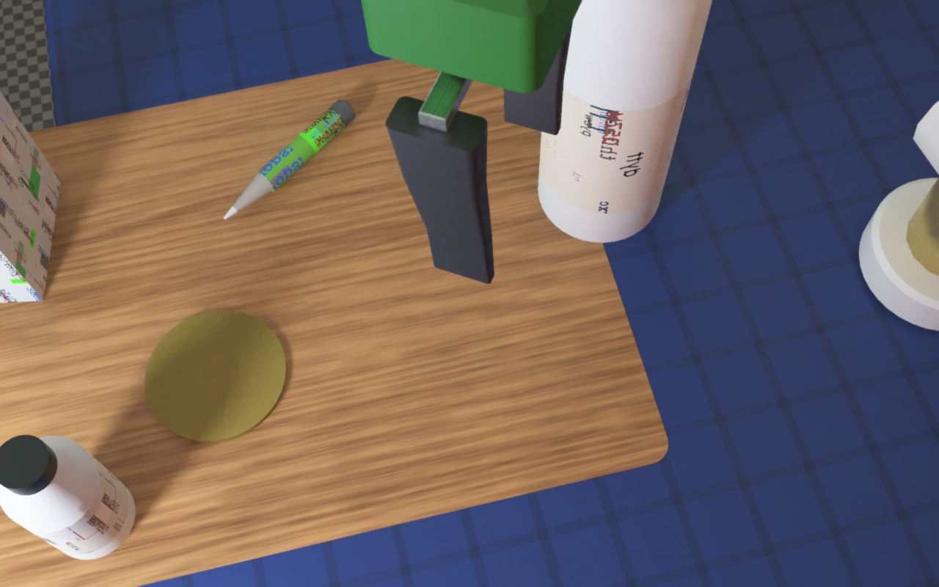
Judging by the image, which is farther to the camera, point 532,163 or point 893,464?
point 532,163

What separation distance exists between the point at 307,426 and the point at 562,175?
0.233m

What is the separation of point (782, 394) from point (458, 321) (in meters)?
0.219

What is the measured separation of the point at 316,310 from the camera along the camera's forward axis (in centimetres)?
73.6

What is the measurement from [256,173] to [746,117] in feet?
1.191

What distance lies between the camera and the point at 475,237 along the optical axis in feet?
1.223

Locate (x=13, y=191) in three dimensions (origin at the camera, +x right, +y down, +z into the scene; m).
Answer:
(-0.299, -0.067, 0.703)

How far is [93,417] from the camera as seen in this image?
705 mm

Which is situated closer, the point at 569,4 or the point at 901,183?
the point at 569,4

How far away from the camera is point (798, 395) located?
701mm

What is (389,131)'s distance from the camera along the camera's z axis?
32.3 cm

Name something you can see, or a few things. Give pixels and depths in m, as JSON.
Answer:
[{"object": "bottle", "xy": [64, 495], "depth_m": 0.589}, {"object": "marker", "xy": [296, 154], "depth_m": 0.773}]

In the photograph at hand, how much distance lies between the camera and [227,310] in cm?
73.3

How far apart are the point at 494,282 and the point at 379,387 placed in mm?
108

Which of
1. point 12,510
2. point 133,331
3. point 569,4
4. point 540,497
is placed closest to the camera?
point 569,4

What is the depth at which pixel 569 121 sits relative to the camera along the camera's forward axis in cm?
64.5

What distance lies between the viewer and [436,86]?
320mm

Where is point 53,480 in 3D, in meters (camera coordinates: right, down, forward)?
(-0.225, 0.102, 0.583)
